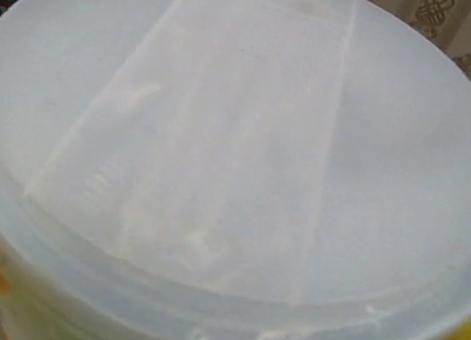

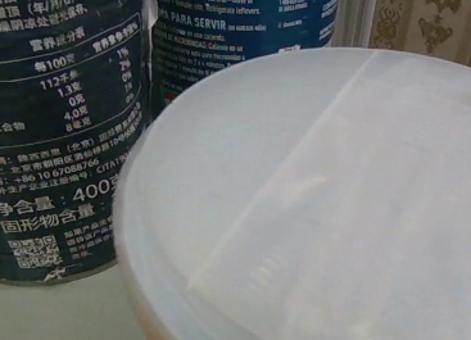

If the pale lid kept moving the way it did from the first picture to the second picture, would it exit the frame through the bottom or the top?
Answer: the bottom
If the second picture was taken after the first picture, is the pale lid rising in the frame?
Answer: no
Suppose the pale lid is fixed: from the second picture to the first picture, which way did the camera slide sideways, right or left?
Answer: right
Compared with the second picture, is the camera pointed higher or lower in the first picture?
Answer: lower
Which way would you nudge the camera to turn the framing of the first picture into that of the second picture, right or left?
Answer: left
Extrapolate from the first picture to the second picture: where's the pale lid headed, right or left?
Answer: right
